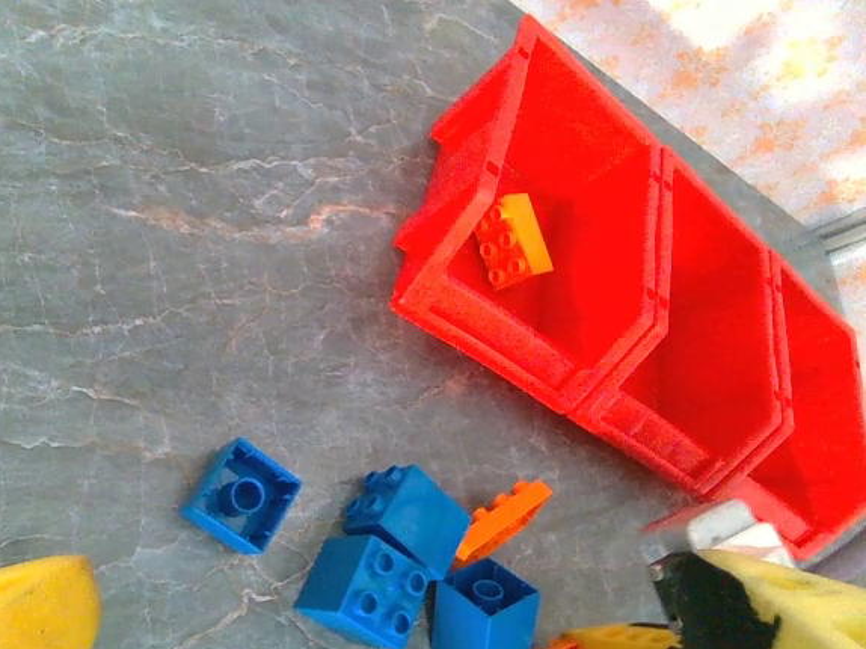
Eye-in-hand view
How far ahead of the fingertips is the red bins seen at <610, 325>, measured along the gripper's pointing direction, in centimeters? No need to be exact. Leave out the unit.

22

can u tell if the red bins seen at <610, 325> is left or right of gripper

right

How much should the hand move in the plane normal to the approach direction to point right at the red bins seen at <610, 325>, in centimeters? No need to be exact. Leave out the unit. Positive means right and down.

[12, 5]

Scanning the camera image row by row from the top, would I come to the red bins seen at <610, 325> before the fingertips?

yes

